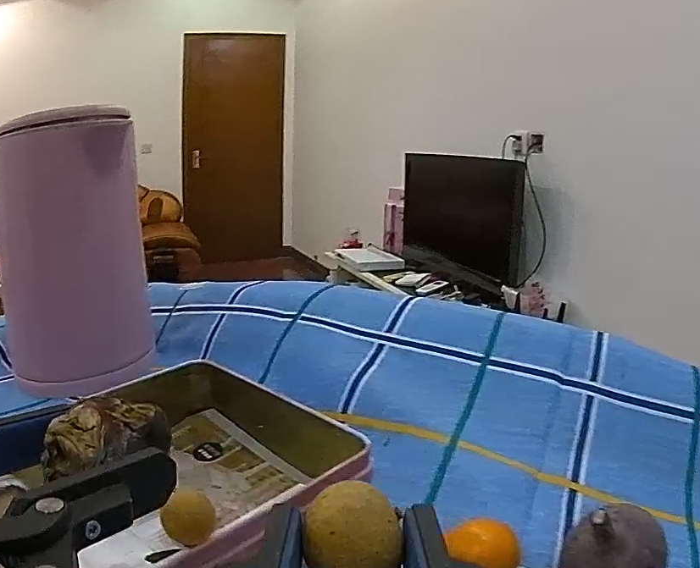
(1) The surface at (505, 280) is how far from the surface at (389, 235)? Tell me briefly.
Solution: Somewhere around 0.93 metres.
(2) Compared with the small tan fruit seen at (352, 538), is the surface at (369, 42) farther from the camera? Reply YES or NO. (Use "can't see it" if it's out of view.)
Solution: YES
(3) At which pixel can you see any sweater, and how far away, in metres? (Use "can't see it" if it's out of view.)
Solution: can't see it
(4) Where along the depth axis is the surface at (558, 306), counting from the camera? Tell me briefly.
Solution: Approximately 1.53 metres.
